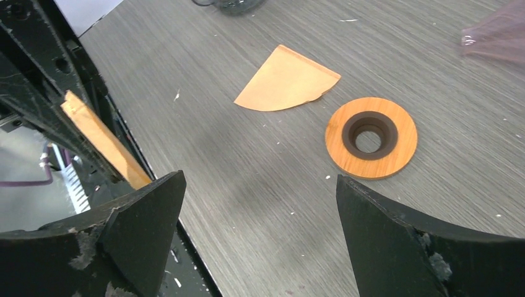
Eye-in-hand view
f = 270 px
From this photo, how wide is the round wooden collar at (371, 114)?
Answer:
9.9 cm.
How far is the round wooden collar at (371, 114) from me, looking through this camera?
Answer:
31.4 cm.
